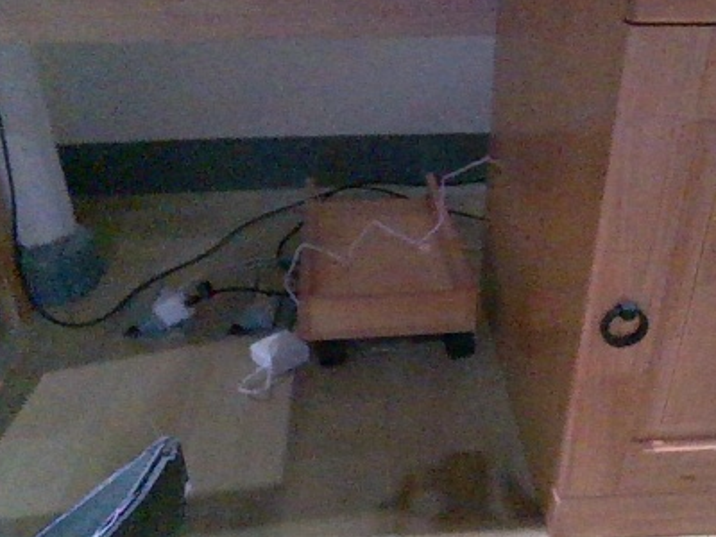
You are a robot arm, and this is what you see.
How do pixel (267, 367) and pixel (638, 355) compare, which is closer to the camera? Answer: It looks like pixel (638, 355) is nearer.
From the camera, how far is pixel (0, 68)? Answer: 108.1 cm, roughly.
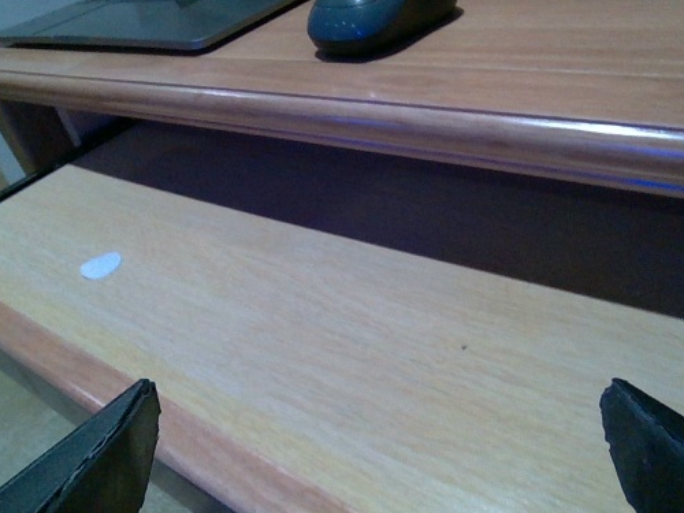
How do pixel (2, 220) and pixel (664, 99) compare, which is closer to the camera? Answer: It looks like pixel (664, 99) is nearer.
From the camera, how far is pixel (556, 353)? Answer: 22.3 cm, roughly.
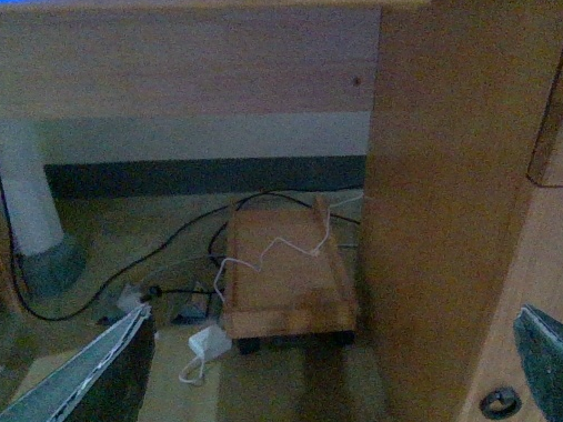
How do pixel (490, 167) and pixel (37, 248) compare, which is closer to the camera? Answer: It looks like pixel (490, 167) is nearer.
From the camera, how far is pixel (130, 388)? Answer: 8.8 cm, roughly.
